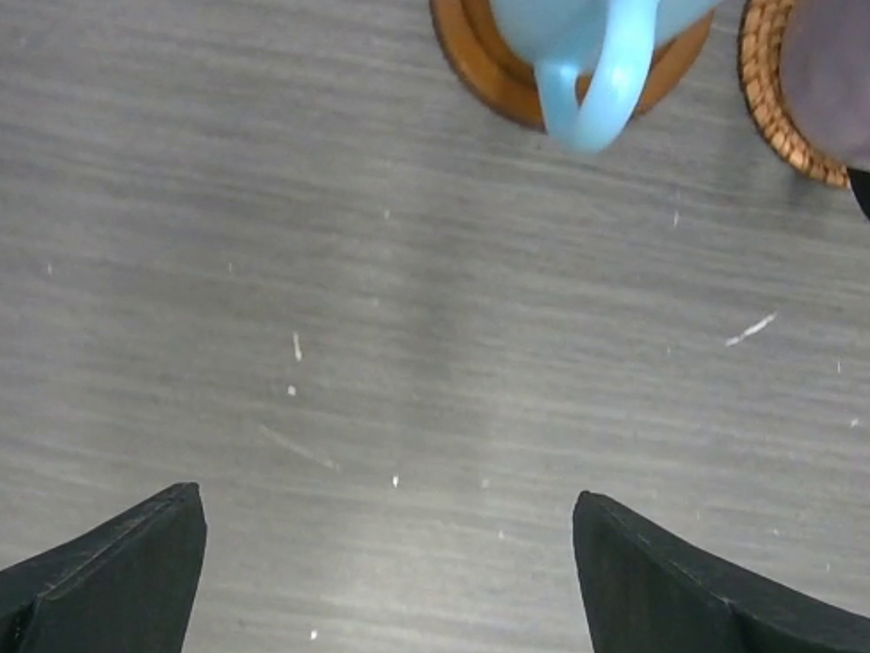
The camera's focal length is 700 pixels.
Q1. Is the darker coaster at (477,54) to your left, gripper-wise? Yes or no?
A1. No

Q2. Is the blue mug sitting left or right of the fingertips?
A2. Right

Q3. Distance from the jaw tips to the darker coaster at (477,54) along the approach axis?
A3. 19.0 cm

Q4. fingertips to the blue mug, forward component along the approach axis only?
A4. 15.8 cm

